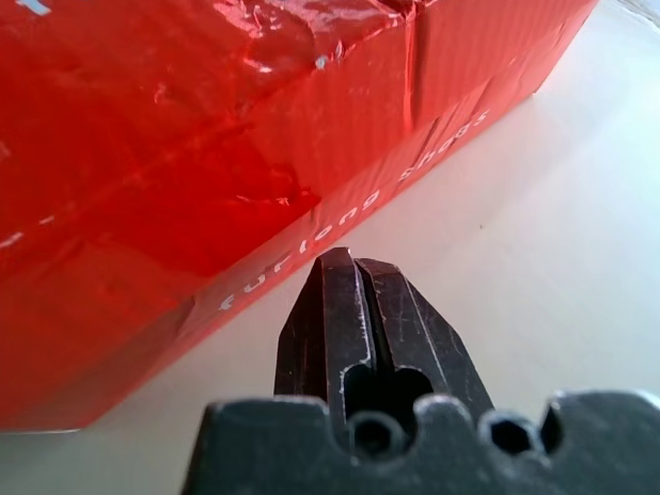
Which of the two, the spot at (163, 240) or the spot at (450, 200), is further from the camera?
the spot at (450, 200)
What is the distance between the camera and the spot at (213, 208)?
0.076 m
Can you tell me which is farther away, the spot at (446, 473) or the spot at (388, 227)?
the spot at (388, 227)
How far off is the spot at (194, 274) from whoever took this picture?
0.082 m
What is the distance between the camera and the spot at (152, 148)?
0.064 m
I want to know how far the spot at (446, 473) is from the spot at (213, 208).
0.055 m
